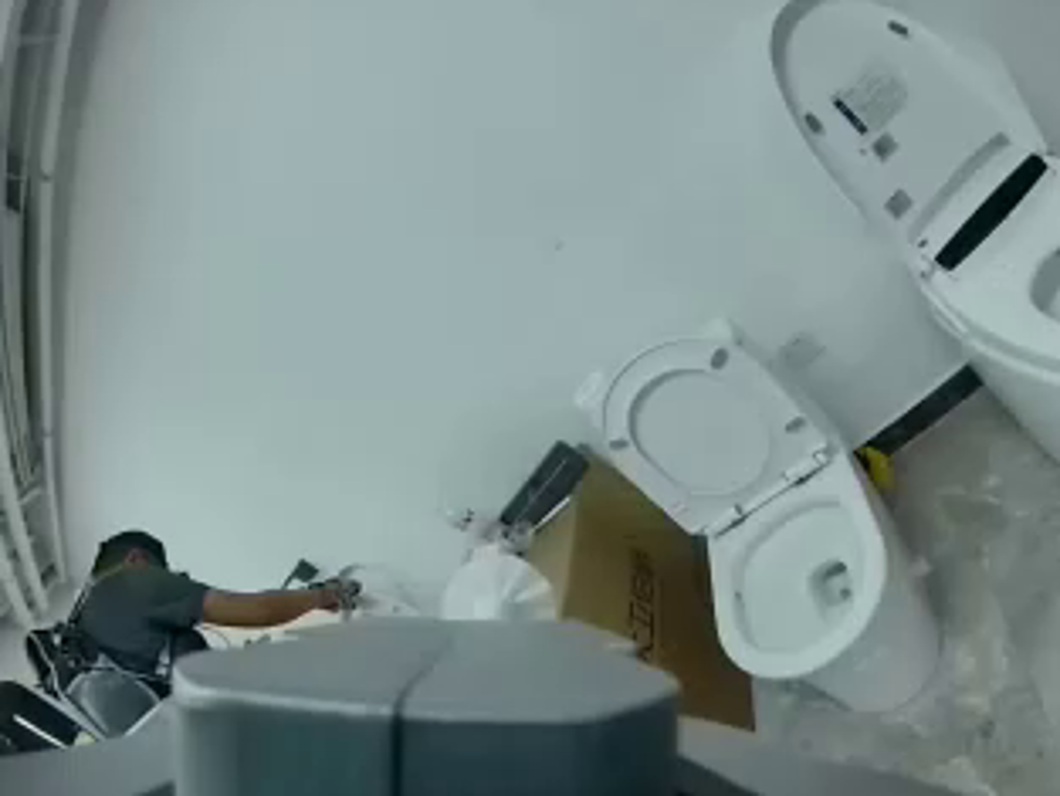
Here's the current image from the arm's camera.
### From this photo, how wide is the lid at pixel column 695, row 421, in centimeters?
35.2 cm.

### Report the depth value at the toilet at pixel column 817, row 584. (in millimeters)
979 mm.

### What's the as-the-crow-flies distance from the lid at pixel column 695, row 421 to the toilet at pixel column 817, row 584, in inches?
18.6 in.

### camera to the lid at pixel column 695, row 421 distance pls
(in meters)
0.970 m.

